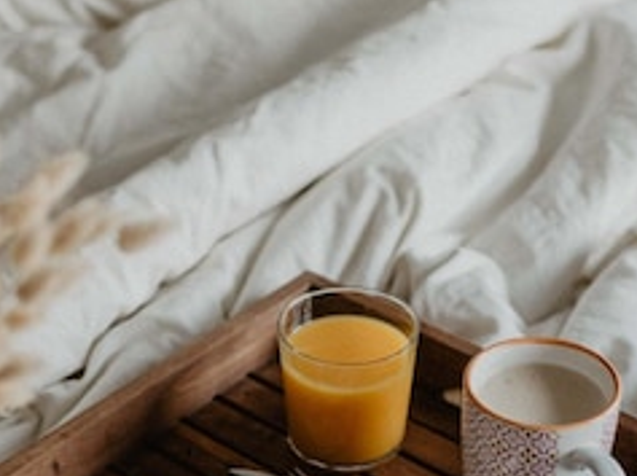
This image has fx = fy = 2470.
Input: How far would I have to move to get from the speckled ceramic mug seen at <541, 445> to the glass of orange juice seen at <348, 375> in a straight line, in centimeters? No need to be exact. Say it as you would aloud.
Output: Thirteen centimetres.
Input: Distance from camera: which is greater, point <509, 213> or the speckled ceramic mug seen at <541, 445>?
Output: Point <509, 213>.
Input: what depth is the glass of orange juice seen at <348, 375> at
(in centimeters) No need to be exact. Say it as you would aloud.
Output: One hundred thirty-six centimetres.
Input: camera to point <176, 289> distance pls
(in centimeters) No need to be exact. Say it as you would aloud.
Output: One hundred fifty-three centimetres.
Input: Estimate the camera's range to point <632, 302>. (in centimeters) No need to be exact. Say it as you would aloud.
Output: One hundred fifty centimetres.
